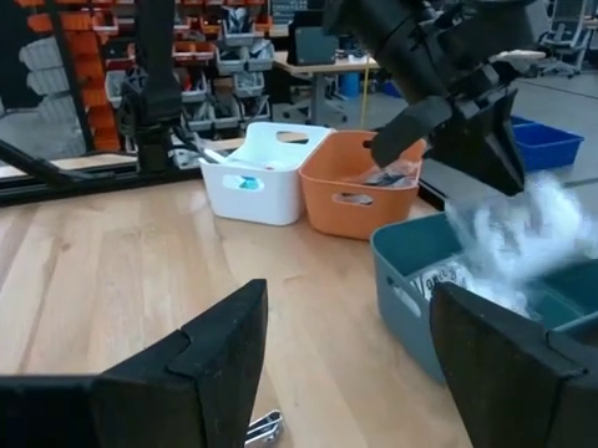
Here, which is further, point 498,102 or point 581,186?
point 581,186

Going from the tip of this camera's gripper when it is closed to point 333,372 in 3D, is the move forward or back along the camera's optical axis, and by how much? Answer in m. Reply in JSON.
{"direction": "forward", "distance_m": 0.216}

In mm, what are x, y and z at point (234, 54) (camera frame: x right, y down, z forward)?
(-324, -862, 2046)

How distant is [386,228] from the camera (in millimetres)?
364

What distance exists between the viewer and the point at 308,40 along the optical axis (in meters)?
2.078

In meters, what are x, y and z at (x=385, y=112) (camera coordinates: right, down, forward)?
(0.786, -1.011, 3.637)

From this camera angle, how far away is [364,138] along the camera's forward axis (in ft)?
2.041

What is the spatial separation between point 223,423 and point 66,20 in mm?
2565

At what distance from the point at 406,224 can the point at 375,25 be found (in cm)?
17.1

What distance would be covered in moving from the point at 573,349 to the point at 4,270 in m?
0.540

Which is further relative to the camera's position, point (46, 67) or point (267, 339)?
point (46, 67)

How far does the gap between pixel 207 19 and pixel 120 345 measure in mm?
1991

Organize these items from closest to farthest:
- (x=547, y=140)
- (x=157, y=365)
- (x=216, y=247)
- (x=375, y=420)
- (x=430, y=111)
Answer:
(x=157, y=365) < (x=430, y=111) < (x=375, y=420) < (x=216, y=247) < (x=547, y=140)

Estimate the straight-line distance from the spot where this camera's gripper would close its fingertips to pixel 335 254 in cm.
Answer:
36.6

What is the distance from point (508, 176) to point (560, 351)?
0.276m

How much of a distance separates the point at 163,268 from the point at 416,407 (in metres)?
0.299

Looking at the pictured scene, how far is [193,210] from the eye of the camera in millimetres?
571

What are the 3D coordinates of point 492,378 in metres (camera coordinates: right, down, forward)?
(0.036, 0.029, 0.074)

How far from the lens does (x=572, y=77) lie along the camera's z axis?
5393 millimetres

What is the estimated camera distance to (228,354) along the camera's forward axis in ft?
0.235

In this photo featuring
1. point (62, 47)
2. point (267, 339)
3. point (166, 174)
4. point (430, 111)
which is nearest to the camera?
point (430, 111)

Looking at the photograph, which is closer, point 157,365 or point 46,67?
point 157,365

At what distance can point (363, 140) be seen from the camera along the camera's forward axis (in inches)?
24.49

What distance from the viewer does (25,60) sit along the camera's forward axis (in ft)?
7.093

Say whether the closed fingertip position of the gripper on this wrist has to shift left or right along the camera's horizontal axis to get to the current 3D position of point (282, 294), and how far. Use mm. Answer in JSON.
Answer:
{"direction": "left", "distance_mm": 30}

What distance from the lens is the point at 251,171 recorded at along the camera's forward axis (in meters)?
0.498

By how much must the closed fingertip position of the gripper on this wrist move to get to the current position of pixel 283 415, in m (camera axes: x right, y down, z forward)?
(-0.024, 0.121, 0.184)
